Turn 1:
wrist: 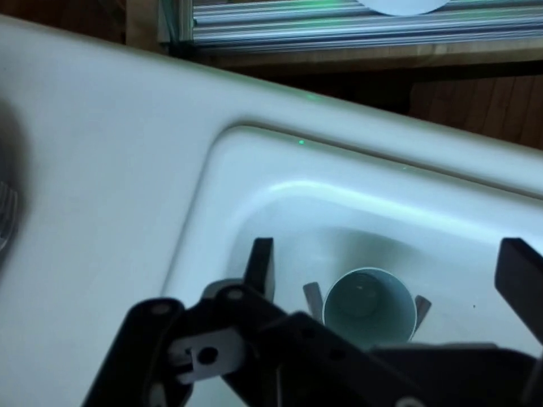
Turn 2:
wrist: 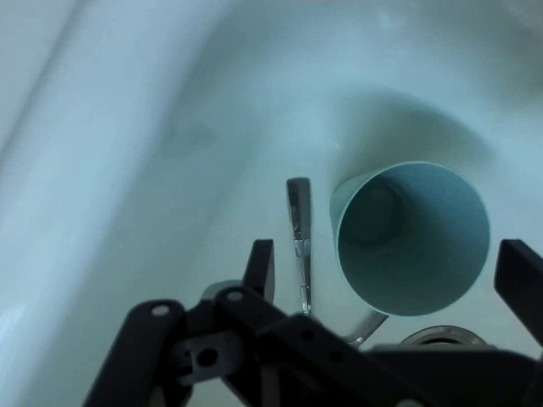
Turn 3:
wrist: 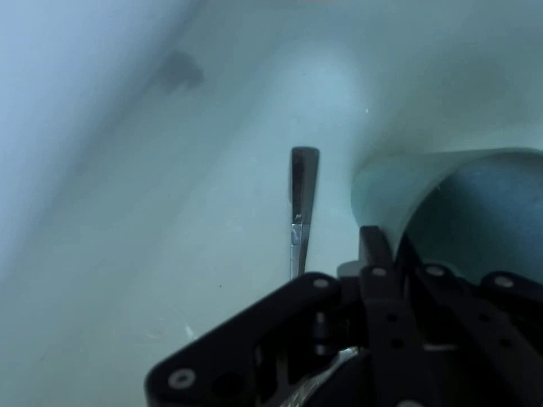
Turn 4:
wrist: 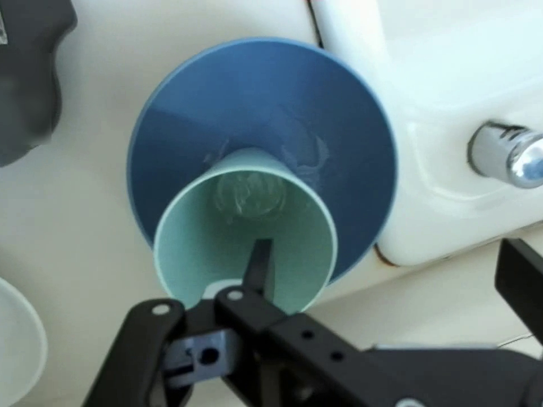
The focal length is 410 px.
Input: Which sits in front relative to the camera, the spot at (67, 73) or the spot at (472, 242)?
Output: The spot at (67, 73), by the look of it.
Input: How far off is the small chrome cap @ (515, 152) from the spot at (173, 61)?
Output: 24.8 cm
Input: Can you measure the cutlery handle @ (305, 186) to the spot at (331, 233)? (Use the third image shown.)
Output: Straight line: 3.8 cm.
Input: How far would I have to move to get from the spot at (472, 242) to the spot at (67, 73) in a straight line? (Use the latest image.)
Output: I'd say 34.5 cm.
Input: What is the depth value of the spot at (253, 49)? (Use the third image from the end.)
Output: Around 30.8 cm.
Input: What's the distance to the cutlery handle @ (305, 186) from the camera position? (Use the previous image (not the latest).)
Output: Estimated at 27.2 cm.
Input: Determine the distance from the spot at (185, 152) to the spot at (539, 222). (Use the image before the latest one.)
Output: About 19.6 cm.
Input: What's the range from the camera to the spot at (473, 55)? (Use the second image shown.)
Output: About 30.7 cm.
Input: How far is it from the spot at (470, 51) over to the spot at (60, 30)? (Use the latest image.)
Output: 28.4 cm
